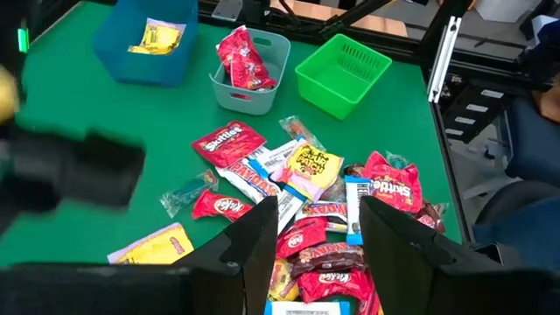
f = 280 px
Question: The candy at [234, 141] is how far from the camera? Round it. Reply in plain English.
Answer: The candy at [234, 141] is at a depth of 40 cm.

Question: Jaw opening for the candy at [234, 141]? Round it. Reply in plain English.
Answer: For the candy at [234, 141], the width is 8 cm.

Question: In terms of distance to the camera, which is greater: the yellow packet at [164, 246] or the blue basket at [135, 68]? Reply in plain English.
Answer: Between the yellow packet at [164, 246] and the blue basket at [135, 68], the one lying at greater depth is the blue basket.

